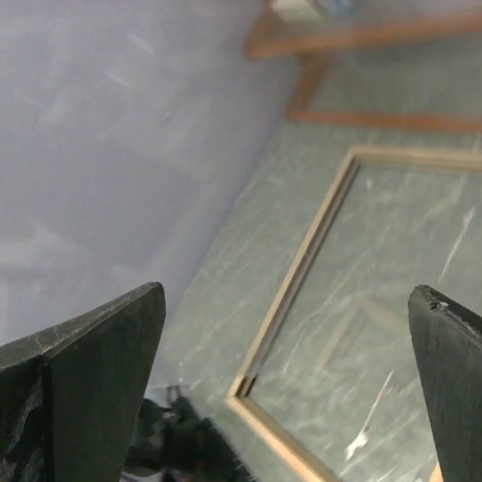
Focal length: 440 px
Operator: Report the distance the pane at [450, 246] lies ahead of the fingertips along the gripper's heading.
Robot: I'd say 25.0 cm.
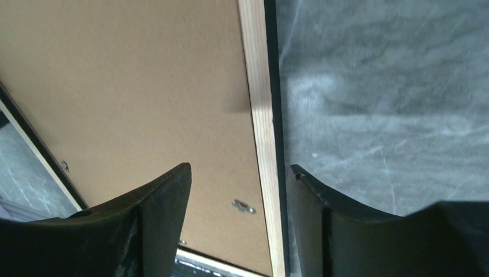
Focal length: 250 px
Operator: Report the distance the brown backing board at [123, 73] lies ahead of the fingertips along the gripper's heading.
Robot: I'd say 10.0 cm.
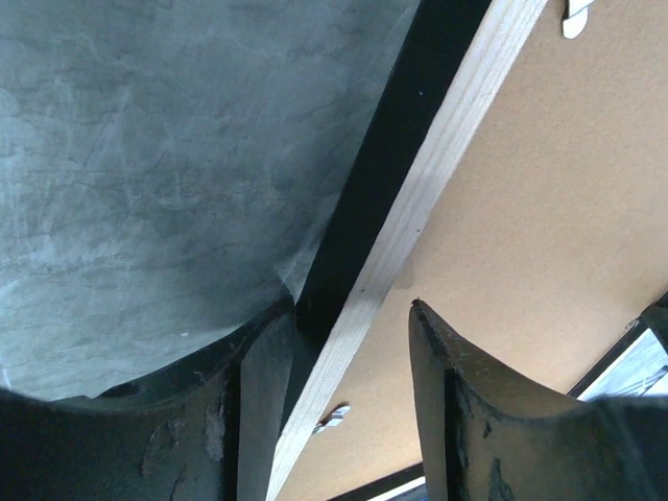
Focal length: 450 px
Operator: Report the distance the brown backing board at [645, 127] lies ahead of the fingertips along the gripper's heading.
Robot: I'd say 7.1 cm.
